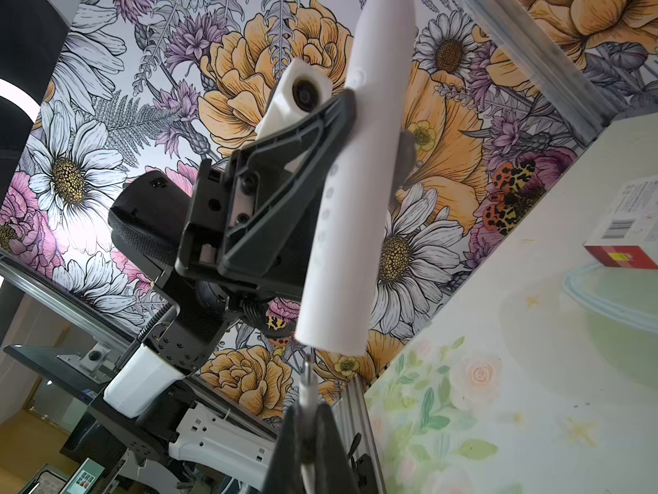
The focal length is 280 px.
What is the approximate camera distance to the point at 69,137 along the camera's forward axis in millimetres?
575

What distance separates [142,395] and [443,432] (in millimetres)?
417

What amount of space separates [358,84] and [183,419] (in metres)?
0.45

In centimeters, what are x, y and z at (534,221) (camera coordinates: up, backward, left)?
(4.4, -55.9, -38.5)

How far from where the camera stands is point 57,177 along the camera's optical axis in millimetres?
589

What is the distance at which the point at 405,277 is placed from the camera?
0.66 m

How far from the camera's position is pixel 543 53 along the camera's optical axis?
55.7 centimetres

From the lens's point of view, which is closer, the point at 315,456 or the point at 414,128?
the point at 315,456

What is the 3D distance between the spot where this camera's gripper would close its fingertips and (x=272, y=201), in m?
0.08

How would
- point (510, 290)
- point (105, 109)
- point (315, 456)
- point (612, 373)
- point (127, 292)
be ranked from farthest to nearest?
point (127, 292)
point (105, 109)
point (510, 290)
point (612, 373)
point (315, 456)

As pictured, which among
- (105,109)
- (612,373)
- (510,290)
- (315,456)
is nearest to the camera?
(315,456)

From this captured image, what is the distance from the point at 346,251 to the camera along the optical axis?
0.316 feet

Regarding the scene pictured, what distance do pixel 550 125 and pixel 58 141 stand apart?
41.22 inches

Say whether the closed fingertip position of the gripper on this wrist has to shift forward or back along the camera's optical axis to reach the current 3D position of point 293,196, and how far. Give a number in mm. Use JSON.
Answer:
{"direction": "forward", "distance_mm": 20}

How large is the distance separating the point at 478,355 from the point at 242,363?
0.52 m

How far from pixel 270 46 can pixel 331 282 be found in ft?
2.05

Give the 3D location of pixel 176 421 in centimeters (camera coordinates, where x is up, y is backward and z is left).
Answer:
(-23.5, -37.3, 22.1)

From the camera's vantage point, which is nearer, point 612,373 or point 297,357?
point 612,373

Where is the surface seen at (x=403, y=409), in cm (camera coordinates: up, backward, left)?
(-28.1, -51.4, -13.5)

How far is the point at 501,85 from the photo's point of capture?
586 mm

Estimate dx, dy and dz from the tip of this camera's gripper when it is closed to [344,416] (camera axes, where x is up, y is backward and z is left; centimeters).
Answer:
(-31.1, -53.7, -4.1)

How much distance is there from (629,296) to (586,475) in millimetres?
194

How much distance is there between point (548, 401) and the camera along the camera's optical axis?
34.4 centimetres

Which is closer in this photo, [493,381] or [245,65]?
[493,381]

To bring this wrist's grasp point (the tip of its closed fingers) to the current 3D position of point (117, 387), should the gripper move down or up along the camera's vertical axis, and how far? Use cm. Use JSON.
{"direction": "down", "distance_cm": 10.1}

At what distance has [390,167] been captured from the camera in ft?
0.35

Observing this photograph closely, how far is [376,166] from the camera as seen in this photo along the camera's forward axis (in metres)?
0.10
